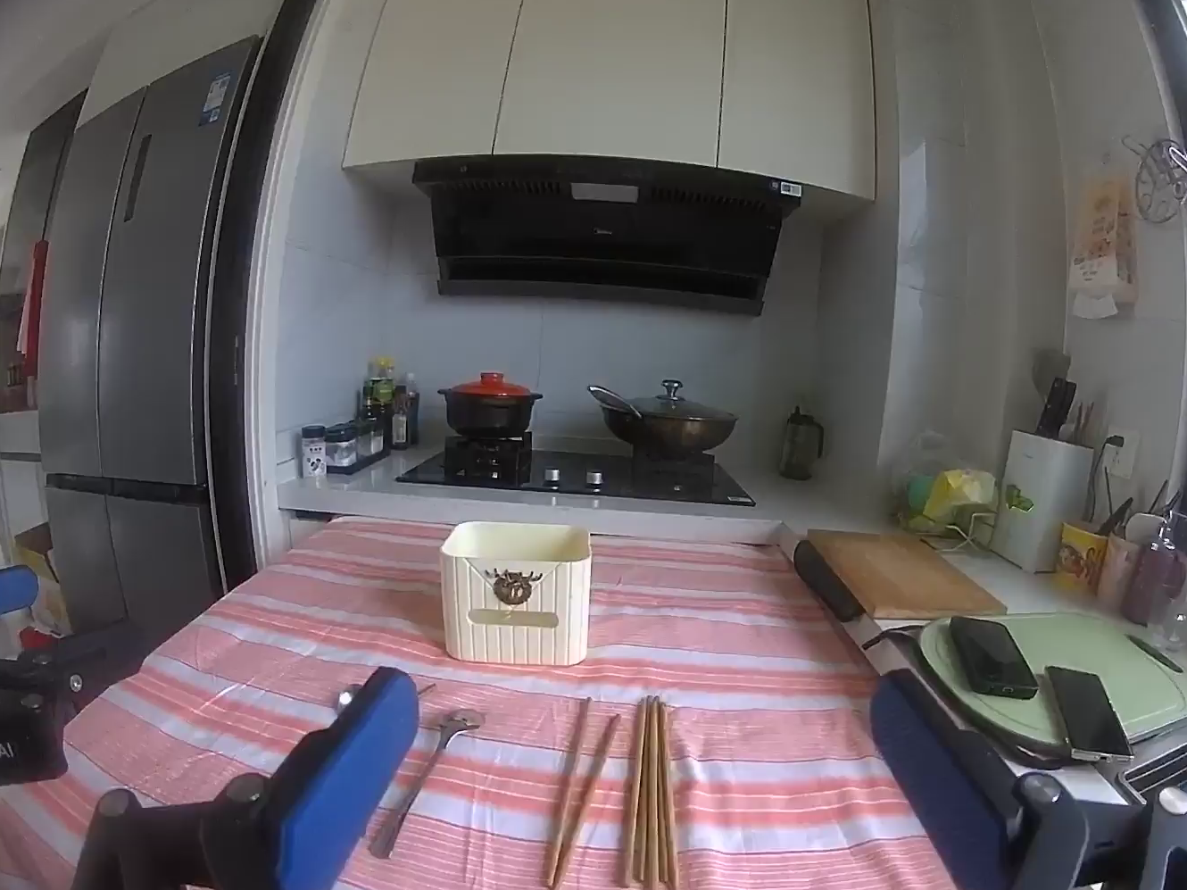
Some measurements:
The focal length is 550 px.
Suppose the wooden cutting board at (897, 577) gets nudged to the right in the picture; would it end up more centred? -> no
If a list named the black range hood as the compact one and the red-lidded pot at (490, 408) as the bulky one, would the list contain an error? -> yes
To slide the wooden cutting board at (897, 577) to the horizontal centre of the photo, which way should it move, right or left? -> left
